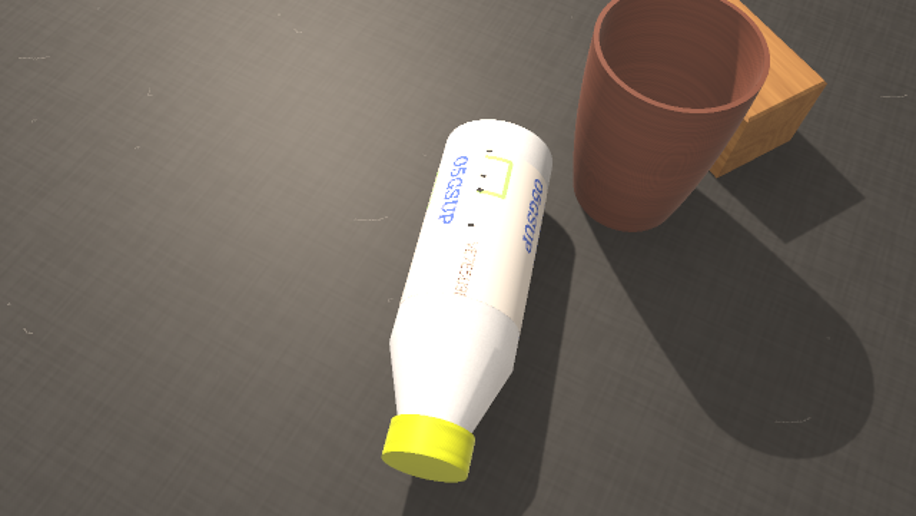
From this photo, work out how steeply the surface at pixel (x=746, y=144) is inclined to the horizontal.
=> around 90 degrees
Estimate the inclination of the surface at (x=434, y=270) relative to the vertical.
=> around 59 degrees
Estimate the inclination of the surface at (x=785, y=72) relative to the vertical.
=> around 90 degrees
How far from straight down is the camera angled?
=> around 30 degrees
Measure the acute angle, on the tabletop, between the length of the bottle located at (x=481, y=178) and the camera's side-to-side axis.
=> around 78 degrees
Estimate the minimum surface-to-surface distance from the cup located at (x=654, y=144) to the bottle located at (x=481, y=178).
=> around 1.0 centimetres
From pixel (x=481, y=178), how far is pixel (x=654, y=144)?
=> around 6.5 centimetres
